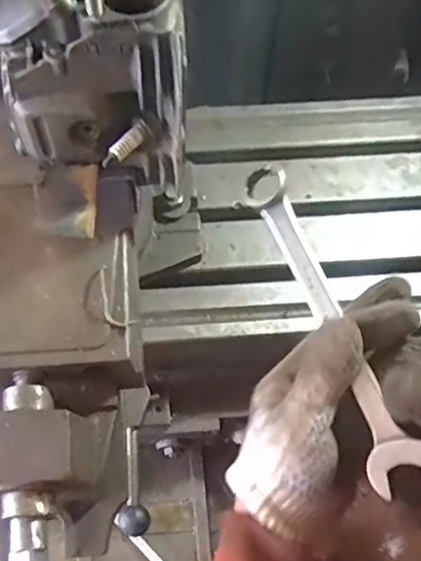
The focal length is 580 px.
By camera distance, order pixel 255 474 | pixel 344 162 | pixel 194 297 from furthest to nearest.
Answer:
pixel 344 162
pixel 194 297
pixel 255 474

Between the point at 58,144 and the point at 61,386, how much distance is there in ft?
0.50

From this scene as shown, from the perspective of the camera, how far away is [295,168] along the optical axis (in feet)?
1.95

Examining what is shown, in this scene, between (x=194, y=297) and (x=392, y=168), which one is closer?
(x=194, y=297)

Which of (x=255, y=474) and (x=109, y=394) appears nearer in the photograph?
(x=255, y=474)

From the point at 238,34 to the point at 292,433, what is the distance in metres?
0.61

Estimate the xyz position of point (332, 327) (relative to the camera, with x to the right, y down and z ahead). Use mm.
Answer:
(69, 28, 333)

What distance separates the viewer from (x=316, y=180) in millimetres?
584

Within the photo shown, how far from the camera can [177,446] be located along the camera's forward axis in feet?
1.90

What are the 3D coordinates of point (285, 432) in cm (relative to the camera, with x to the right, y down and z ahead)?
(4.2, 8.7, 32.0)

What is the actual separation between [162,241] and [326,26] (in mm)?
447

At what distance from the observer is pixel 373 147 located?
61.1 cm

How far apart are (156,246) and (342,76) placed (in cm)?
48.2

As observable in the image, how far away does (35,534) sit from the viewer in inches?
12.15

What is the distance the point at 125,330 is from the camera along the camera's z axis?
1.180 ft

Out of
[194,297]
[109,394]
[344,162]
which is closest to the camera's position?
[109,394]

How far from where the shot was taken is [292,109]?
0.62 metres

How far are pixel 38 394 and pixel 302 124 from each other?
0.40 metres

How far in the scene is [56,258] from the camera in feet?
1.23

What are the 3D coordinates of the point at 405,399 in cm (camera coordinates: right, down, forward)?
(10.3, 6.4, 30.4)

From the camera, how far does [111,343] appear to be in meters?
0.35

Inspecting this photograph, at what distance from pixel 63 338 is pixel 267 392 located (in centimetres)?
13.1

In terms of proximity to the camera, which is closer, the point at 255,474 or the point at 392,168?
the point at 255,474
